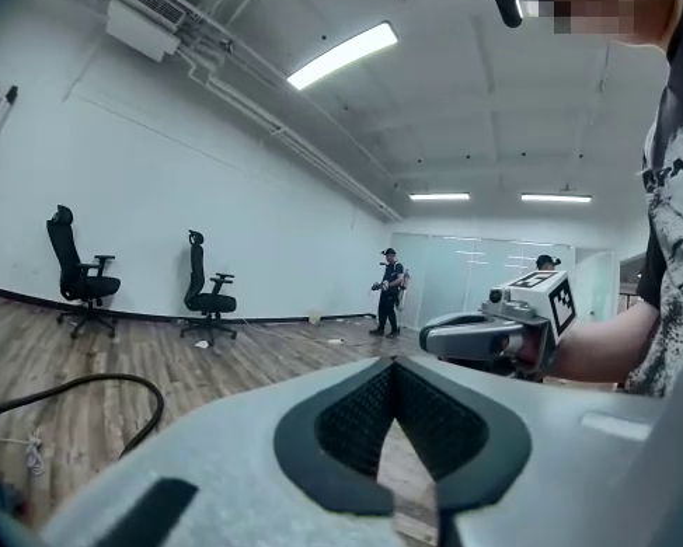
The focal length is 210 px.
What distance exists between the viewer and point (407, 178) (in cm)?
466.5

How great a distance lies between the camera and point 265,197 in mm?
3199

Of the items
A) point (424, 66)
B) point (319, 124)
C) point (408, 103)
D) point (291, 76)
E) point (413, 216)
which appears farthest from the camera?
point (413, 216)

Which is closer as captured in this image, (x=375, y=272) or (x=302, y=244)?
(x=302, y=244)

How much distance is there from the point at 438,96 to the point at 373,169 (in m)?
2.152

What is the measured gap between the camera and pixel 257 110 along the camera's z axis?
222.8cm

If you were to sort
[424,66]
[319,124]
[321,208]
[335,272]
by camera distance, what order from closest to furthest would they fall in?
1. [424,66]
2. [319,124]
3. [321,208]
4. [335,272]

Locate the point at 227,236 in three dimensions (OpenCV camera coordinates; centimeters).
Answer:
(-160.7, -49.0, 289.6)

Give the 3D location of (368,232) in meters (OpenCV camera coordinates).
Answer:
(0.656, -1.046, 5.262)

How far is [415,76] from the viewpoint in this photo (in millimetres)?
2046

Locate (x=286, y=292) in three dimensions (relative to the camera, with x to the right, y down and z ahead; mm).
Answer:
(-959, 334, 3781)

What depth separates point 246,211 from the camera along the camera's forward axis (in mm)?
3020

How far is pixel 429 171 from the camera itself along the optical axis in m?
3.948

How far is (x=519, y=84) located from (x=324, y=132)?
3067 millimetres

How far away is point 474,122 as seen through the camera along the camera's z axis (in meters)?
2.441

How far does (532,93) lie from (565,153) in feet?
5.080

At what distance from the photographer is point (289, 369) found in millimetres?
2122

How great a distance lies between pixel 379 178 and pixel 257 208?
286.3cm

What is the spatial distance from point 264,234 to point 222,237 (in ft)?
2.153

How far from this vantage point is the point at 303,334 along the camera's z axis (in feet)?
10.941

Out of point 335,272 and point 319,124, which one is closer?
point 319,124

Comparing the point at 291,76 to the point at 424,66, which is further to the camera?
the point at 424,66

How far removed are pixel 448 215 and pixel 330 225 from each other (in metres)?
2.883
